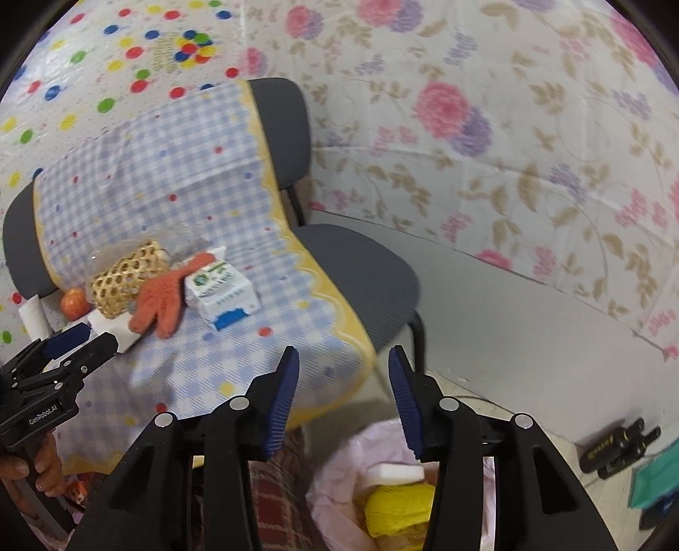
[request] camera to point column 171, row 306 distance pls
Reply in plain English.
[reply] The depth is 287 mm.
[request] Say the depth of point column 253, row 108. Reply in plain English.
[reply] That's 419 mm.
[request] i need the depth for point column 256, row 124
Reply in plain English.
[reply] It's roughly 432 mm from the lens.
